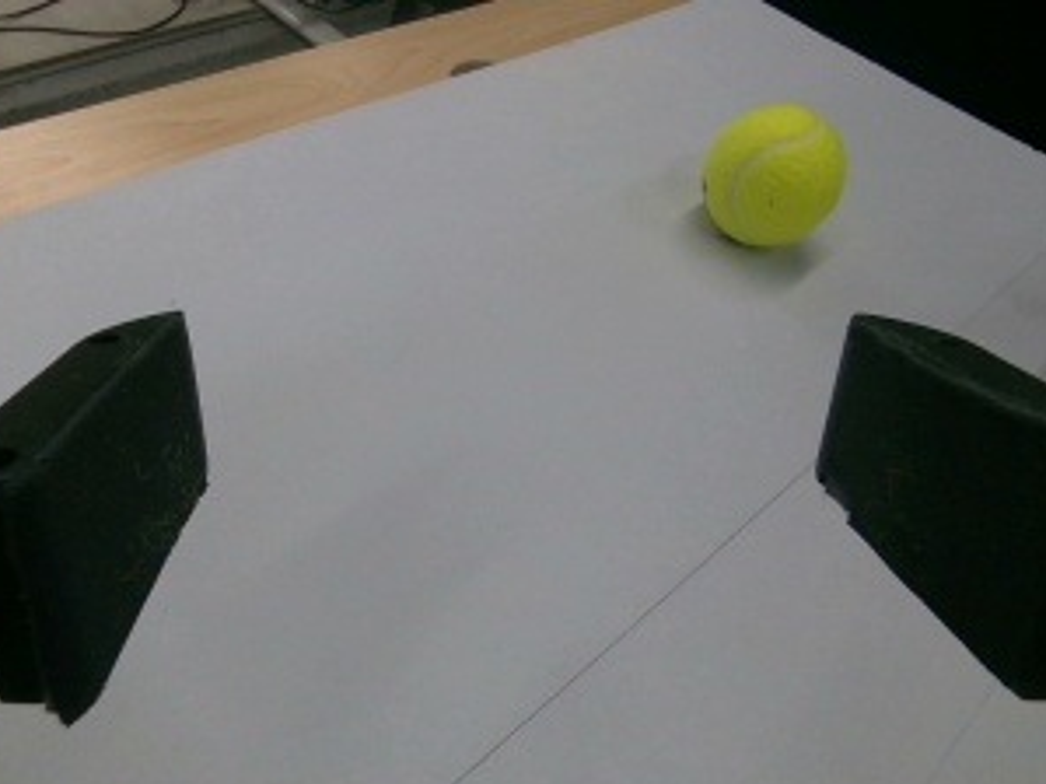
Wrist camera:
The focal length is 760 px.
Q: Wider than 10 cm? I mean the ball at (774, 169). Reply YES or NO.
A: NO
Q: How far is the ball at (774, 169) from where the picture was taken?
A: 0.345 m
